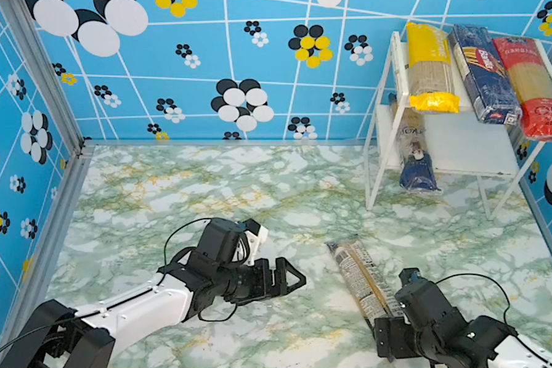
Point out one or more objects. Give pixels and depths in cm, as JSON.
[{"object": "dark blue clear spaghetti bag", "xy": [418, 171], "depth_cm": 90.0}]
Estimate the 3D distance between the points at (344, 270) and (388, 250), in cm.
13.2
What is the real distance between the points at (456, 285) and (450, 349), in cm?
36.5
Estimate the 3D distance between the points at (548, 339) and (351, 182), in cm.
52.2
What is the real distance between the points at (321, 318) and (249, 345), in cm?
15.3
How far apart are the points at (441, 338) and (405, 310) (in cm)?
6.3
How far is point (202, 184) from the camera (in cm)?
114.4
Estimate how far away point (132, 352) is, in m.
0.876
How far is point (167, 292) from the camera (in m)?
0.604
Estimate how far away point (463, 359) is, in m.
0.600
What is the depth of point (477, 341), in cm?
60.1
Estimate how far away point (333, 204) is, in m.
1.099
